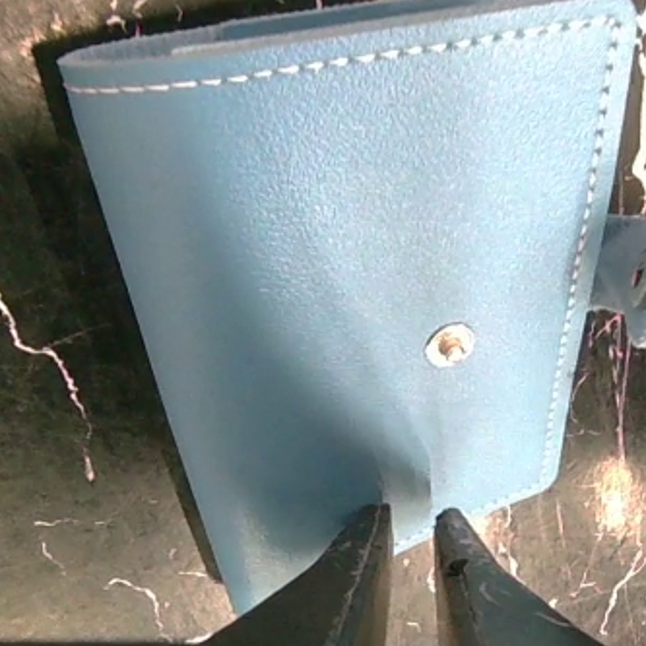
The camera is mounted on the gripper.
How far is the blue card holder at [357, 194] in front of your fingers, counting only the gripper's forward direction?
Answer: 0.6 centimetres
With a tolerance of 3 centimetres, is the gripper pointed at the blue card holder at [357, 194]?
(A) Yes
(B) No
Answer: (B) No
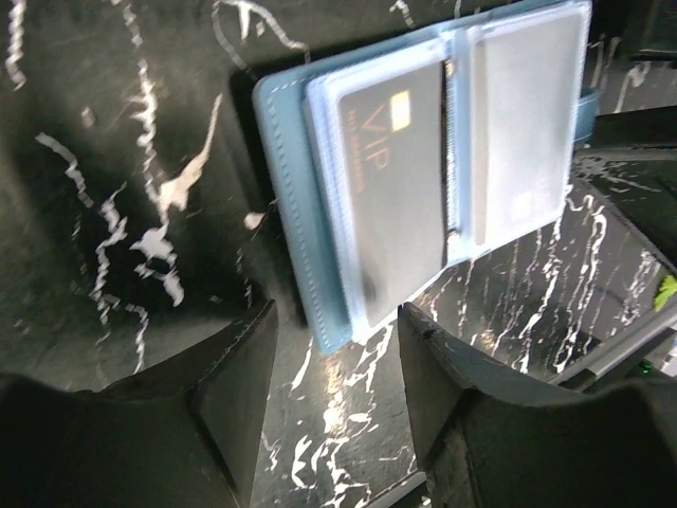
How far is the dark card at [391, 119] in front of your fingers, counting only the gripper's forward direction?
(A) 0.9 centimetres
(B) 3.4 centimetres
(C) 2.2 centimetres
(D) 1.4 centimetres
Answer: (B) 3.4 centimetres
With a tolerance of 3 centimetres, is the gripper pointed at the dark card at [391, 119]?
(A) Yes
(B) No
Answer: (B) No
